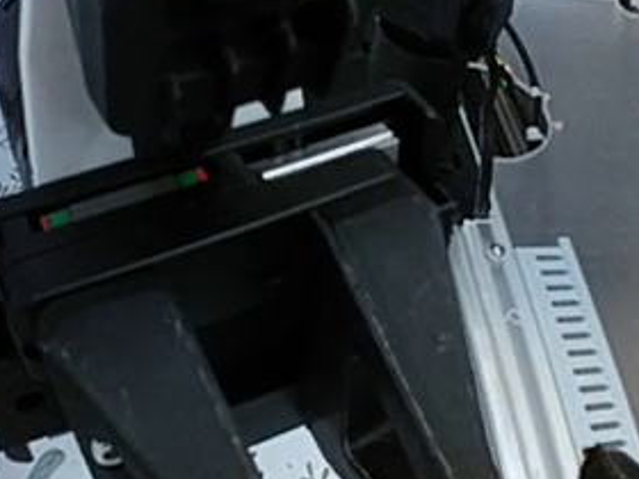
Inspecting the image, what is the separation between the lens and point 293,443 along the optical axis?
1.167 feet

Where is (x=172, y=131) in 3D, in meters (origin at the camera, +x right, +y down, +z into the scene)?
(-0.019, -0.014, 0.098)

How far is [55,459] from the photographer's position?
32.9 cm

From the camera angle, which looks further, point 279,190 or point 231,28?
point 279,190

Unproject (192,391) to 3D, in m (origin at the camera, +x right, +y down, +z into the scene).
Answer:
(-0.017, 0.021, 0.107)

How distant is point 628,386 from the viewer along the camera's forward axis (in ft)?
1.306

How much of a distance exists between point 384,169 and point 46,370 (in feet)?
0.214

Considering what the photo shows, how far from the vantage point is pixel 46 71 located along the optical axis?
0.377ft

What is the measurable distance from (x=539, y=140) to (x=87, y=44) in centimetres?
46.5

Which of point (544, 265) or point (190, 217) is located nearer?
point (190, 217)

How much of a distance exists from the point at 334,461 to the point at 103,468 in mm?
49

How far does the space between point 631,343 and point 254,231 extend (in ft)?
1.162

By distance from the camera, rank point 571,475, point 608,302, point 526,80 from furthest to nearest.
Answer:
1. point 526,80
2. point 608,302
3. point 571,475

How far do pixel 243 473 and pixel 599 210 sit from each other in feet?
1.391

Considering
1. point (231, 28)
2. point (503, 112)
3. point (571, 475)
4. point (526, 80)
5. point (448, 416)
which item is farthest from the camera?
point (526, 80)

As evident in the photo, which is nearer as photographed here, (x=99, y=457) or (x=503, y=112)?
(x=99, y=457)

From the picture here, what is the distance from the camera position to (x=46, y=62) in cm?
11.3

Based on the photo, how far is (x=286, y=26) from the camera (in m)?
0.091

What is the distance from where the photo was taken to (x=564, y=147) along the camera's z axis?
1.687 ft

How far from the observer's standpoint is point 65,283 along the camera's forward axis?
112mm

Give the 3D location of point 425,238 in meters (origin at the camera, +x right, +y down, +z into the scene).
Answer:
(0.017, 0.000, 0.124)

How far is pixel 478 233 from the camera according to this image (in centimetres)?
45.1

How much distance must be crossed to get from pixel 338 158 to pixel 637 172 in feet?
1.429
